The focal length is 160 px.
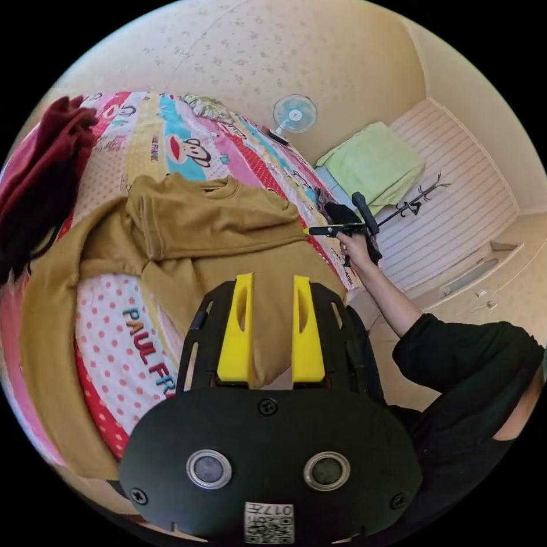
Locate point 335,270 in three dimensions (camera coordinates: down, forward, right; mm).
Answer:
(-11, 533, 211)

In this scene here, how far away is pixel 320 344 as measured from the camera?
7.3 cm

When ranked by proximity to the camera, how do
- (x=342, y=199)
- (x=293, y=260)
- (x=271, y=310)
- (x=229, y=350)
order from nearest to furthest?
(x=229, y=350) < (x=271, y=310) < (x=293, y=260) < (x=342, y=199)

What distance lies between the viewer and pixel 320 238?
59.2 centimetres

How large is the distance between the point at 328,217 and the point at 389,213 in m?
1.731

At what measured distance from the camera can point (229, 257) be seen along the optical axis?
11.67 inches

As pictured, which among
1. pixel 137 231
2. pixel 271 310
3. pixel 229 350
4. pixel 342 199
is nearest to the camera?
pixel 229 350

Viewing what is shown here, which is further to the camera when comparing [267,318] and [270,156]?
[270,156]

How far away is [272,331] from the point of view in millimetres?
270

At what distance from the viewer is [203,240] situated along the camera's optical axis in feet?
0.864

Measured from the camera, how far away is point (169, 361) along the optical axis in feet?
0.532

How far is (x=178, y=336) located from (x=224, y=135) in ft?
2.804

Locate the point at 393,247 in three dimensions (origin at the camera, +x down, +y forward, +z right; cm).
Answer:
(-39.3, 198.2, 173.4)

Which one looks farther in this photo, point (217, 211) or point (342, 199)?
point (342, 199)

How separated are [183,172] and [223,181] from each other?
0.369 feet

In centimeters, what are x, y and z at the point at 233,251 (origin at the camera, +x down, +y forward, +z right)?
(-4.0, 30.2, -7.5)

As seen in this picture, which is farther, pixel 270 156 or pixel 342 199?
pixel 342 199

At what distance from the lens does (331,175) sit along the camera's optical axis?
5.979 feet

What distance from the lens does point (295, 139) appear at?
1474mm

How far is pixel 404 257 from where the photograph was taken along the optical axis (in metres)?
1.917

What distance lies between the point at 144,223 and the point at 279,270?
0.270 m

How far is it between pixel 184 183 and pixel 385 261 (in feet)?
8.566

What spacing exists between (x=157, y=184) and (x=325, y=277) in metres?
0.448
